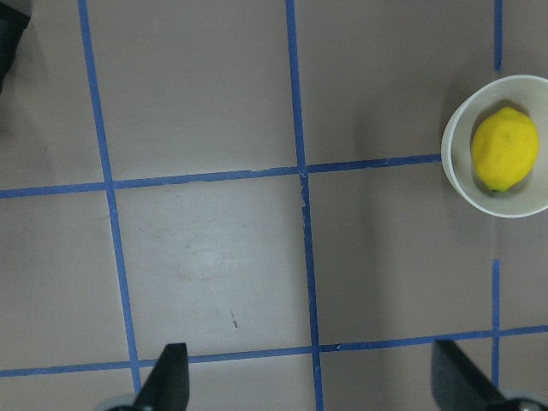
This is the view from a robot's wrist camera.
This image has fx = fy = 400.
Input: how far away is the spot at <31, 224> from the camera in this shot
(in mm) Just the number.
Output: 494
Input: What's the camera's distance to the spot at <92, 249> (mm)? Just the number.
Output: 500
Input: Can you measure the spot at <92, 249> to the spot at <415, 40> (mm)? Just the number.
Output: 469
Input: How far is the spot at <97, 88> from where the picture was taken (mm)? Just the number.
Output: 470
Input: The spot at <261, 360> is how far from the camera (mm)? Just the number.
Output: 527
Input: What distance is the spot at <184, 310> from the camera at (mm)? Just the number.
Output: 514
